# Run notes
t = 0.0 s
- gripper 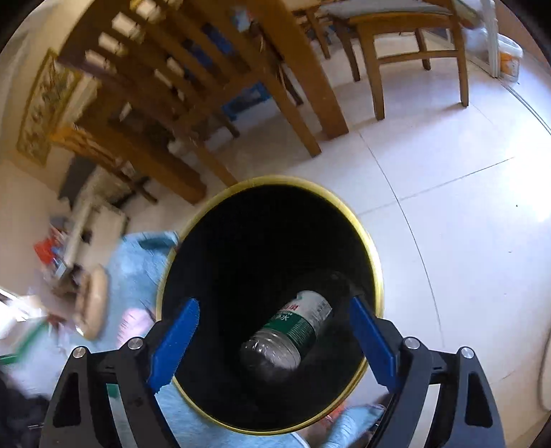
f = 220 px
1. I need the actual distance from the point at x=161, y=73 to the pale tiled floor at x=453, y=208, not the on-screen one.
91.6 cm.
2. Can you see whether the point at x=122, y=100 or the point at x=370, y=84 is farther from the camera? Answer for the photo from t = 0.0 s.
The point at x=370, y=84.
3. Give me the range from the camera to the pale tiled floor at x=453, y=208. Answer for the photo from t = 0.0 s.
47.8 cm.
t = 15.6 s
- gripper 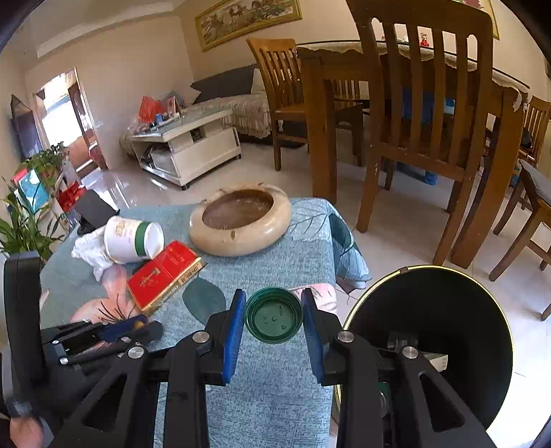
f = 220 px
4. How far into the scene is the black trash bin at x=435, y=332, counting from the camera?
24.8 cm.
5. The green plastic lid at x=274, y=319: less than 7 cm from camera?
No.
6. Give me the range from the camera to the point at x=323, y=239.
26.0 cm.
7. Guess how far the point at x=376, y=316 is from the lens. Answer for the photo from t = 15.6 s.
25.6 cm.
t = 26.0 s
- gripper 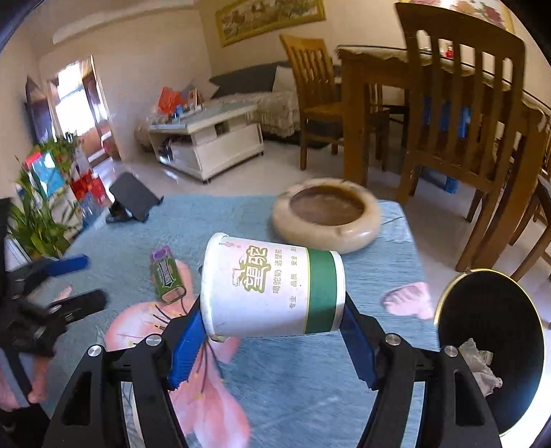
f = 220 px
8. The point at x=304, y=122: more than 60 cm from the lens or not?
Yes.
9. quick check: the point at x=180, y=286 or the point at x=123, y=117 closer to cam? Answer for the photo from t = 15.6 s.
The point at x=180, y=286.
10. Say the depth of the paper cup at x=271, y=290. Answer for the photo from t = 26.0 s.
9.3 cm.
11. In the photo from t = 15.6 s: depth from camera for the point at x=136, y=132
166.2 cm.
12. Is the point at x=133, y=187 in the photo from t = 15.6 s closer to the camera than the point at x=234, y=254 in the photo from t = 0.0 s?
No.
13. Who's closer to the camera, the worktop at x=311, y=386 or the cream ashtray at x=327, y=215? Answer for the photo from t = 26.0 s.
The worktop.
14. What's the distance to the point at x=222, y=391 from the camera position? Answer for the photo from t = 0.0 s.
18.6 cm.
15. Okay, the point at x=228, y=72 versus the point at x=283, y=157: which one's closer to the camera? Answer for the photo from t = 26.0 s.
The point at x=283, y=157.
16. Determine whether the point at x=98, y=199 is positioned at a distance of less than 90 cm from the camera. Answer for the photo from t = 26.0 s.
No.
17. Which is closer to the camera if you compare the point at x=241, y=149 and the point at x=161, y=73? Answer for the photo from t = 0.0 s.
The point at x=161, y=73.
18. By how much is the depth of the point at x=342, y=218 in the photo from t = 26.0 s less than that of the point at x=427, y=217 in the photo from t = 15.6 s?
63.6 cm.
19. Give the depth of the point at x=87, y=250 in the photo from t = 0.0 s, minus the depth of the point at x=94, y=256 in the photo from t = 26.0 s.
85.0 cm.
